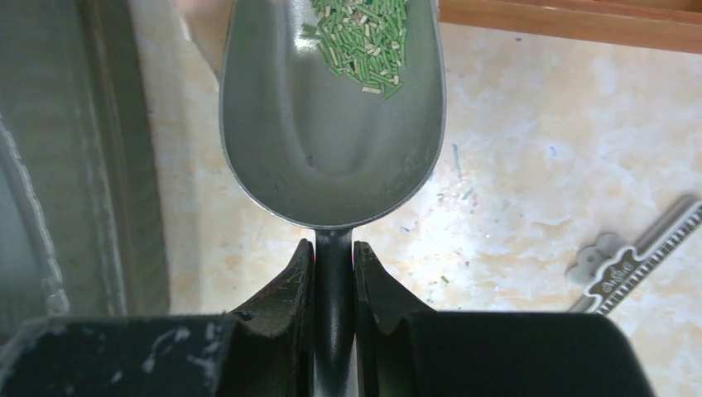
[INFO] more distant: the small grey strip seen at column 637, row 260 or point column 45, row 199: the small grey strip seen at column 637, row 260
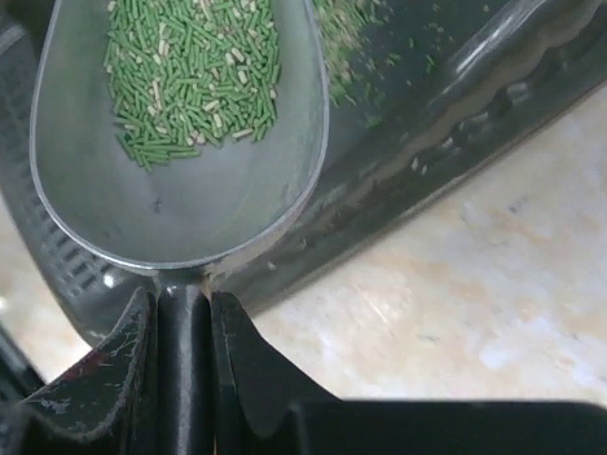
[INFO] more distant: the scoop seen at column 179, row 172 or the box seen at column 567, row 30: the box
